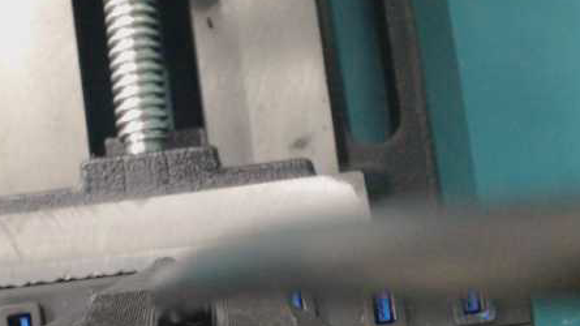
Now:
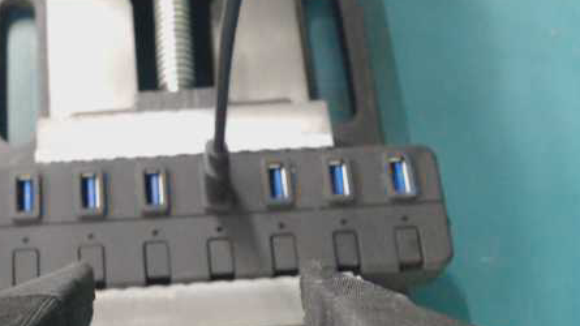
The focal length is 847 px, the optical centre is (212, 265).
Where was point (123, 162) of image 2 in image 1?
[69, 287]
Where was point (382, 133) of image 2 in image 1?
[434, 154]
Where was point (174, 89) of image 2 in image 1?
[139, 147]
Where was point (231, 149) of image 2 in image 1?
[226, 255]
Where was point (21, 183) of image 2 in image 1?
out of view
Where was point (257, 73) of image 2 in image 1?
[259, 94]
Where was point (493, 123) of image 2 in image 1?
out of view
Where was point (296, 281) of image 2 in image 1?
out of view
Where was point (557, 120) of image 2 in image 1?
out of view
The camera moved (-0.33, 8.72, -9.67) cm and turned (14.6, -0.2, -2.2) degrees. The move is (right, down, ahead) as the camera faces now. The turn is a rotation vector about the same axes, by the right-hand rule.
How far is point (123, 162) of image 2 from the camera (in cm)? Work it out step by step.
Match in image 1: (69, 287)
Lens distortion: small
Without the rotation = (69, 287) rotated by (-14.6, 0.2, 2.2) degrees = (61, 503)
Parallax in y = 503 - 162 = 341 px
Pixels from centre = 503 - 265 = 238 px
Depth = (focal length · move down - pixels from centre · move ahead) / parallax = (847 · 8.72 - 238 · (-9.67)) / 341 = (7385.84 - (-2301.46)) / 341 = 9687.3 / 341 = 28.4 cm
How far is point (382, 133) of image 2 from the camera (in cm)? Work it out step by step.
Match in image 1: (434, 154)
Lens distortion: small
Without the rotation = (434, 154) rotated by (-14.6, 0.2, 2.2) degrees = (437, 380)
Parallax in y = 380 - 133 = 247 px
Pixels from centre = 380 - 265 = 115 px
Depth = (focal length · move down - pixels from centre · move ahead) / parallax = (847 · 8.72 - 115 · (-9.67)) / 247 = (7385.84 - (-1112.05)) / 247 = 8497.89 / 247 = 34.4 cm
